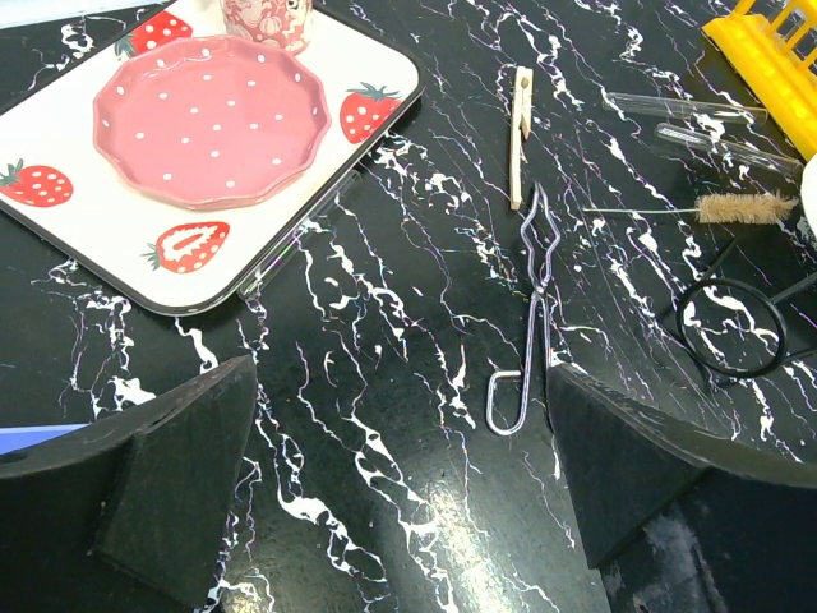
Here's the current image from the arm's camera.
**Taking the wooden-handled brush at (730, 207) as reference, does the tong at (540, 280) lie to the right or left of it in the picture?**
left

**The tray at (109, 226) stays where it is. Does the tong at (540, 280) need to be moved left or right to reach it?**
left

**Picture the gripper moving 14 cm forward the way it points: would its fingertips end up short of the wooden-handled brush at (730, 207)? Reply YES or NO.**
YES

